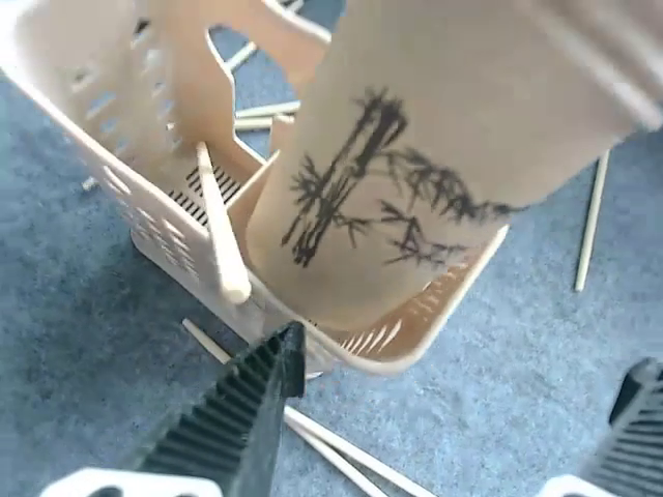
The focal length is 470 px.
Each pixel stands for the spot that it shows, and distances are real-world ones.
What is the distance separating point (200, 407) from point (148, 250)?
7.94 inches

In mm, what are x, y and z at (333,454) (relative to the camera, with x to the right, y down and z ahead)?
(3, 120, 277)

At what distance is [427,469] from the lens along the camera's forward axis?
11.28 inches

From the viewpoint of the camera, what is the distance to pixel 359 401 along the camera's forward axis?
29.1cm

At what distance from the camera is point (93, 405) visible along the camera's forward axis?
0.265 metres

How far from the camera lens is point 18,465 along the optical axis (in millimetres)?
250

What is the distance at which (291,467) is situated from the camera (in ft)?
0.899

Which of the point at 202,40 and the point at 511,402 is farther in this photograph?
the point at 511,402

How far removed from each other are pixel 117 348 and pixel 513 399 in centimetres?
24.9

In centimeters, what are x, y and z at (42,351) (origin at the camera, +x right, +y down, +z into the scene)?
(-16.2, 5.8, 26.8)

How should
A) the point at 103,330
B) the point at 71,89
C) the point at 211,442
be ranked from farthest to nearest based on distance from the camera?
the point at 103,330 → the point at 71,89 → the point at 211,442

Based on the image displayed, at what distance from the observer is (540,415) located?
1.010 ft

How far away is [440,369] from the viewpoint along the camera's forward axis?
30.6cm

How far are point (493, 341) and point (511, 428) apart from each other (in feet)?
0.181

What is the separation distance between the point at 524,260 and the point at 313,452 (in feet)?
0.645

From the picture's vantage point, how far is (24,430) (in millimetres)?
256

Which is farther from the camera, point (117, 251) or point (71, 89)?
point (117, 251)

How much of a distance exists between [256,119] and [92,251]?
13.7 centimetres

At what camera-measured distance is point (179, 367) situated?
0.909 feet

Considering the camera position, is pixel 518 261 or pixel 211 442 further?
pixel 518 261

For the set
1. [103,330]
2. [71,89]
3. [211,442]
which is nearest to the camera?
[211,442]

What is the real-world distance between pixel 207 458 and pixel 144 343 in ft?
0.703

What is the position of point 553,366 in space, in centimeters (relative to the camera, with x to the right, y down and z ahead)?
(15.2, 7.9, 31.9)
